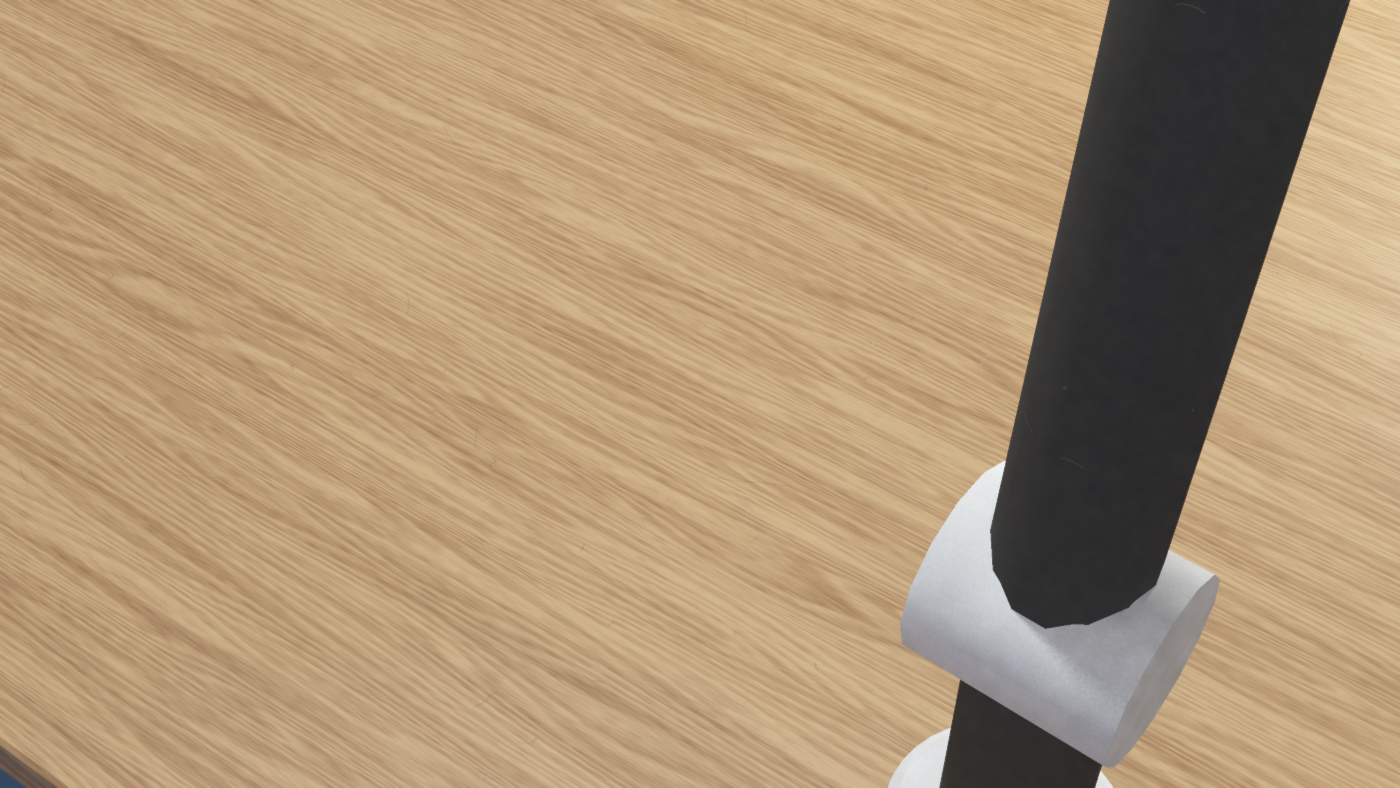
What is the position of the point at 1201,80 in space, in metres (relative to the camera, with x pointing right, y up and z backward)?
(0.107, 0.067, -0.399)

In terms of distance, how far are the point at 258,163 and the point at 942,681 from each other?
0.444m

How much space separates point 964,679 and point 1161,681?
2.27 inches

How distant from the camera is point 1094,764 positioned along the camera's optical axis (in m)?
0.590

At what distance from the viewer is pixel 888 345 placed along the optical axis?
0.857 m

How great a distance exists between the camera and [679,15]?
103.1 centimetres

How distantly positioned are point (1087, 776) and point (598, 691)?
0.690ft

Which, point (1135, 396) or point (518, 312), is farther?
point (518, 312)

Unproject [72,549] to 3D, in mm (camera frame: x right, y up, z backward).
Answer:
(-259, -64, -771)

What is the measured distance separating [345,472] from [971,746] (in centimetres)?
32.7

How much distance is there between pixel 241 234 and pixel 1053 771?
1.651ft

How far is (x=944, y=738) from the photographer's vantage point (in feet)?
2.203

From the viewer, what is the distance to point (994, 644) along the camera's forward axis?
0.539 m

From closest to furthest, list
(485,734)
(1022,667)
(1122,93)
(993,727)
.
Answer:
(1122,93) < (1022,667) < (993,727) < (485,734)

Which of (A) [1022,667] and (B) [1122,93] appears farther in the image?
(A) [1022,667]

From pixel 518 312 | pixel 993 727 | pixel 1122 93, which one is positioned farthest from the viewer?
pixel 518 312

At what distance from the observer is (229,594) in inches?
29.77

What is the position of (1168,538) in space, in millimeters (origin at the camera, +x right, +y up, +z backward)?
(129, -40, -513)

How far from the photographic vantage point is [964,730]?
593 millimetres

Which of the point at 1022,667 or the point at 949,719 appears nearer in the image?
the point at 1022,667

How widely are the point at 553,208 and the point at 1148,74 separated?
542mm

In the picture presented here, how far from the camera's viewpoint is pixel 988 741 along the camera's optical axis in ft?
1.908

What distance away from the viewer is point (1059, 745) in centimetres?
57.0
